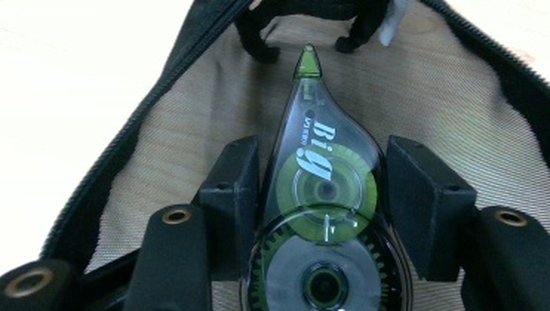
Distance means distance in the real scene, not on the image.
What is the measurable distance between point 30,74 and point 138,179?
0.084 metres

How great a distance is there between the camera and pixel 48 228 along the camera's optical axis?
144mm

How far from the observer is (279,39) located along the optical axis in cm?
16.7

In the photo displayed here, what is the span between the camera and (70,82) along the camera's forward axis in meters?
0.166

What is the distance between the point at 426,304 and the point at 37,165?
0.589 feet

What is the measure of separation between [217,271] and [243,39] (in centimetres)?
10.4

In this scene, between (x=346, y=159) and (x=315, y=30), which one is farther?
(x=315, y=30)

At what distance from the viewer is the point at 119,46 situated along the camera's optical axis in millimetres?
171

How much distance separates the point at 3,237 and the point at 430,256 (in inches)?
6.62

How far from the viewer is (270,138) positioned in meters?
0.151

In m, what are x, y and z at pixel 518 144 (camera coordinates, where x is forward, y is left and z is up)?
(0.144, -0.114, 0.005)

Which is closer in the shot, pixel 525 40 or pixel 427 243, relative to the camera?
pixel 427 243

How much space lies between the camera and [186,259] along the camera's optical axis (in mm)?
57

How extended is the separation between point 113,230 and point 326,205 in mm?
105

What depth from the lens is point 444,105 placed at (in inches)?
5.98

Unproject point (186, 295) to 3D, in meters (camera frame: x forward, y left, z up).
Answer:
(0.049, 0.013, -0.021)

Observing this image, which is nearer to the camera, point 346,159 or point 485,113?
point 346,159

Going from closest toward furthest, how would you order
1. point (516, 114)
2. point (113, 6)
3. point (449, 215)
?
point (449, 215) → point (516, 114) → point (113, 6)

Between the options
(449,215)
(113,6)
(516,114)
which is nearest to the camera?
(449,215)

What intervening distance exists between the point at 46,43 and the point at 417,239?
19.9cm

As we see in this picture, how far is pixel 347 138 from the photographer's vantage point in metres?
0.090

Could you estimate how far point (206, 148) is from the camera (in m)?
0.151

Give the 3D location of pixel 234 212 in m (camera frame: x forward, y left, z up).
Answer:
(0.073, 0.009, -0.013)
